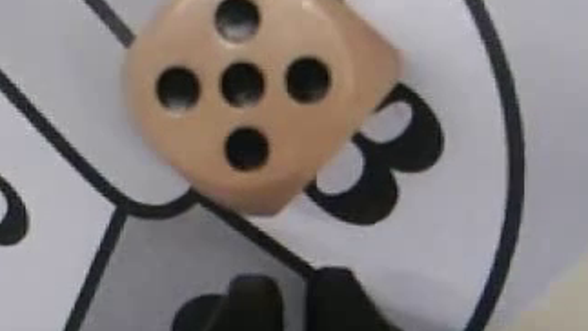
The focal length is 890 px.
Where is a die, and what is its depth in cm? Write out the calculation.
Position in the image: (255, 73)
Opposite edges: (169, 1), (334, 155)
Apparent size = √((334 - 169)² + (155 - 1)²) = 226 px
True size ≈ 2.8 cm
Distance = focal length · true size / apparent size = 890 · 2.8 / 226 = 11.0 cm
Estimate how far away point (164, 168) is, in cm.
14.0
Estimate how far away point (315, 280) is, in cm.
11.4
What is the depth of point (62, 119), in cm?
14.1
